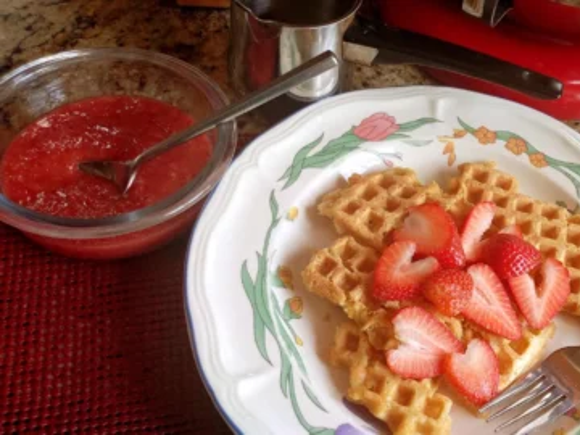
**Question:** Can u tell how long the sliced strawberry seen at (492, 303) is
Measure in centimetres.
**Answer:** 4.2 centimetres

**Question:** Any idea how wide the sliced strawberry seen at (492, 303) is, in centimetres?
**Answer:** 2.4 centimetres

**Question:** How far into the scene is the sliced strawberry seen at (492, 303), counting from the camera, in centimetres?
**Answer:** 60.1 centimetres

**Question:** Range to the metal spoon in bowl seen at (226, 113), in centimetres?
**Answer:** 62.9 centimetres

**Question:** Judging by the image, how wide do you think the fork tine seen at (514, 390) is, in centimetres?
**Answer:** 0.5 centimetres

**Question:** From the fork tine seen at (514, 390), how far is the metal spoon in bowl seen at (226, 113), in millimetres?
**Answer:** 209 millimetres

